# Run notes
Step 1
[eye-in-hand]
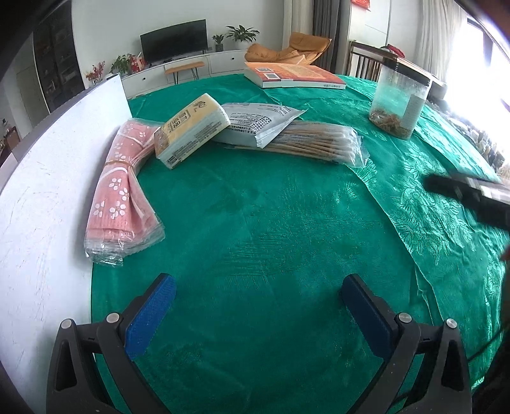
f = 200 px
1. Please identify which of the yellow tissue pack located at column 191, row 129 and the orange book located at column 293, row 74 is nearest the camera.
The yellow tissue pack, it seems.
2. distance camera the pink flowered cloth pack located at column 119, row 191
Roughly 122 millimetres.
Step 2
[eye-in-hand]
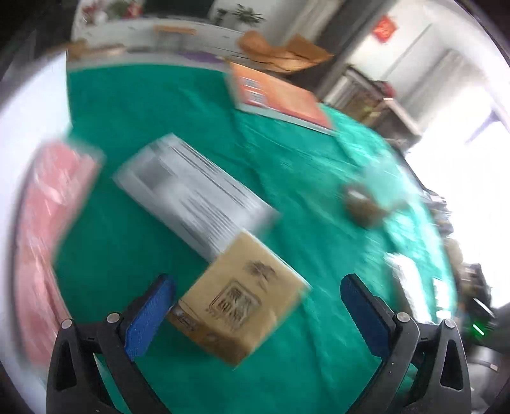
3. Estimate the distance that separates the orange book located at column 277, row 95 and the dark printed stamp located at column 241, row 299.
About 342 millimetres.
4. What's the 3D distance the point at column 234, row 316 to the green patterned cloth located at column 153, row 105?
Just about 258 millimetres.
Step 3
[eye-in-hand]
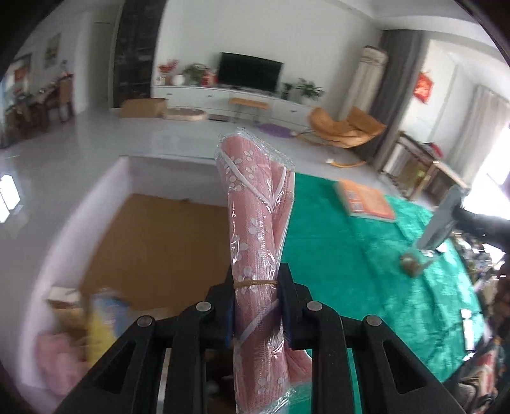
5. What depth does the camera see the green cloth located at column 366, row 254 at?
410 millimetres.
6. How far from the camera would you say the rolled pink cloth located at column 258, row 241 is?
About 101 millimetres.
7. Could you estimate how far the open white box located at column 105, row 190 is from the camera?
Looks like 295 millimetres.
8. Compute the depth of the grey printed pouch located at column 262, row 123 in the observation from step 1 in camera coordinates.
170 millimetres or so.
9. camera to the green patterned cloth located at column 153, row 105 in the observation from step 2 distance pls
That's 199 millimetres.
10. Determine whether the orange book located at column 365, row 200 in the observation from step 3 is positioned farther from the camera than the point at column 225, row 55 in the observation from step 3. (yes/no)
no
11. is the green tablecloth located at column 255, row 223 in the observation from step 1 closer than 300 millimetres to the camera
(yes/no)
yes
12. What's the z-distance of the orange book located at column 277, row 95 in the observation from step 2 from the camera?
Roughly 306 millimetres from the viewpoint.
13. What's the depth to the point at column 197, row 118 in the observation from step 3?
Maybe 2211 millimetres.
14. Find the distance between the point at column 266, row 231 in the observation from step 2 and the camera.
181 millimetres.
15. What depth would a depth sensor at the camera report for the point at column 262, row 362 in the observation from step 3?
Depth: 77 millimetres.
